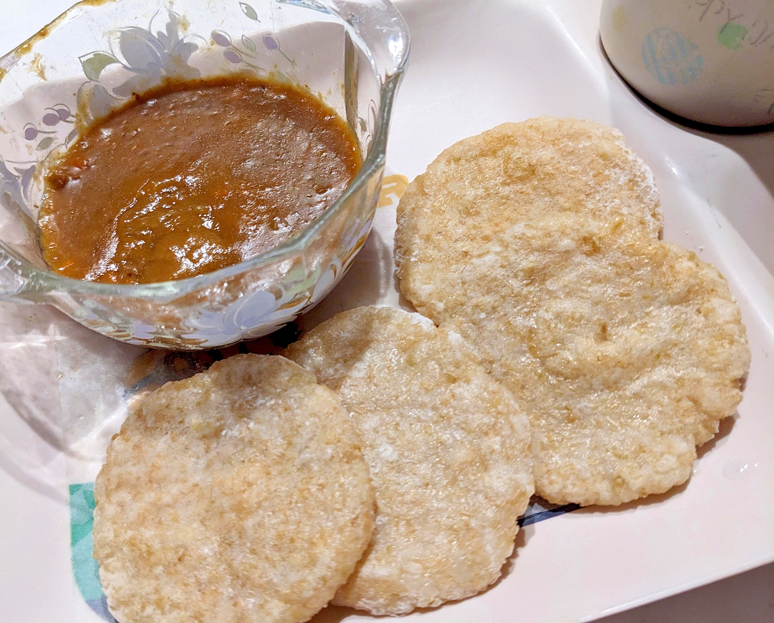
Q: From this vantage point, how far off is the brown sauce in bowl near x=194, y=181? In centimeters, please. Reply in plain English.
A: In this image, the depth of the brown sauce in bowl near x=194, y=181 is roughly 22.2 cm.
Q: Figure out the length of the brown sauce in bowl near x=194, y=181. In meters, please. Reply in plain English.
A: Tip to tip, the brown sauce in bowl near x=194, y=181 measures about 0.090 m.
